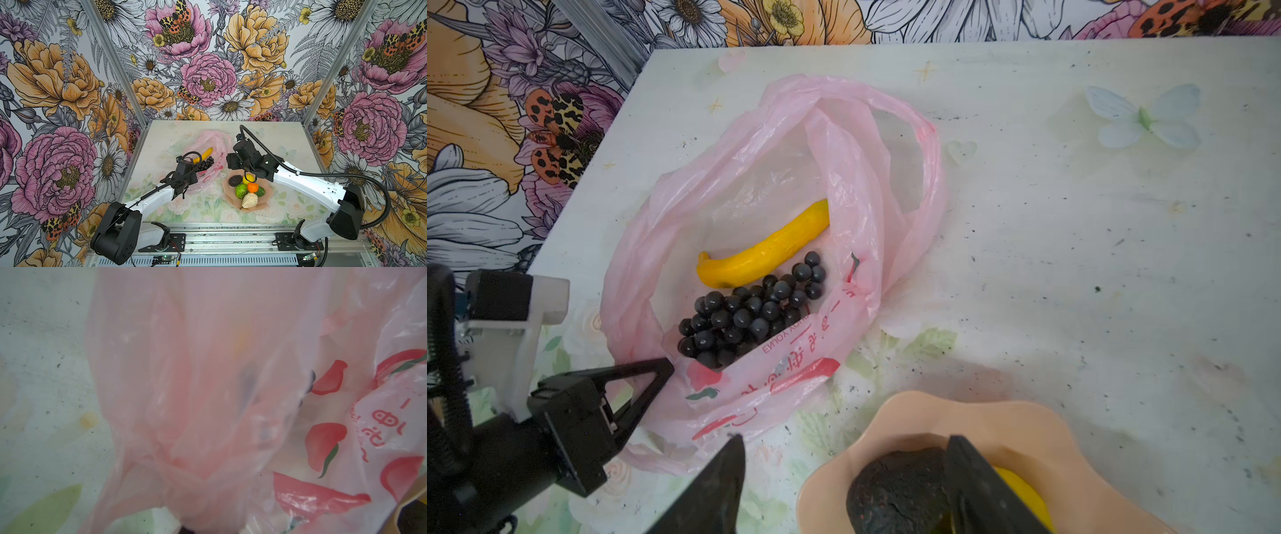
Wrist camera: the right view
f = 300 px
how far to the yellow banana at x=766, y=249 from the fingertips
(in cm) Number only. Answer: 26.1
